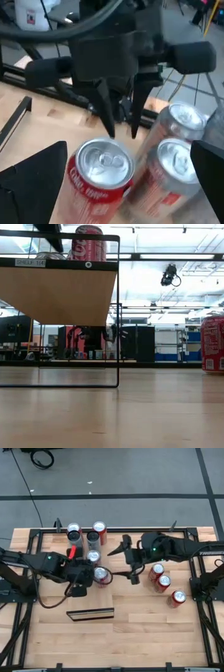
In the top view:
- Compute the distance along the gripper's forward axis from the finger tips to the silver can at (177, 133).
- ~5.1 inches.
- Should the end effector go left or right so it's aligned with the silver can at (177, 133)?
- Right.
